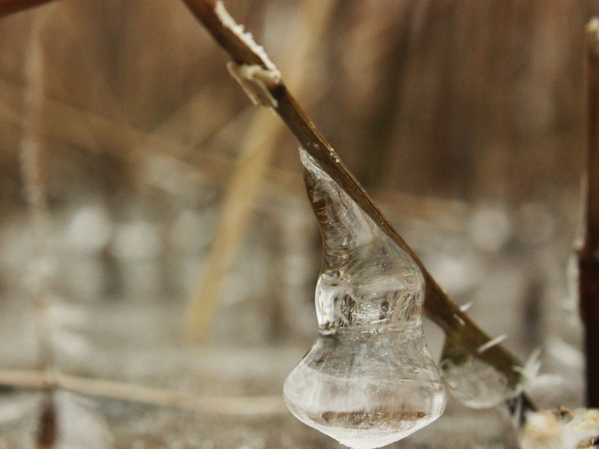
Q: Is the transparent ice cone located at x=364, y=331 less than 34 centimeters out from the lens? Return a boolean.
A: True
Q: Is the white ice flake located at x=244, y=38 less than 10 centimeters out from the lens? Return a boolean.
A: False
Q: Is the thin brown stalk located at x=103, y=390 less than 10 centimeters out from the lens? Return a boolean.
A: False
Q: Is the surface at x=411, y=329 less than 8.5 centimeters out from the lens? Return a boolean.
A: False
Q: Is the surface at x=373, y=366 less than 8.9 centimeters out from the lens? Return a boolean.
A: False
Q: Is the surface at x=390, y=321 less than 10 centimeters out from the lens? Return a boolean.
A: False
